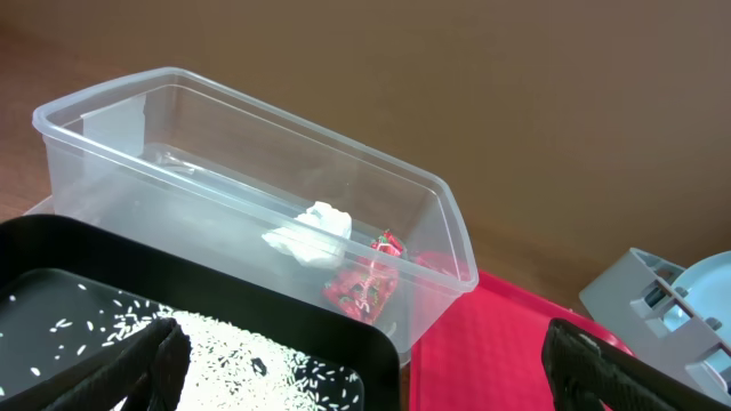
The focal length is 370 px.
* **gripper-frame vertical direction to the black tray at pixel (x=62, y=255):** down
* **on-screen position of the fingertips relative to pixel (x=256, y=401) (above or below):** above
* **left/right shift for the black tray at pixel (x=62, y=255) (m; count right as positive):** -0.211
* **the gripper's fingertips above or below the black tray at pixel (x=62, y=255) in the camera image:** below
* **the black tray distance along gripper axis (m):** 0.142
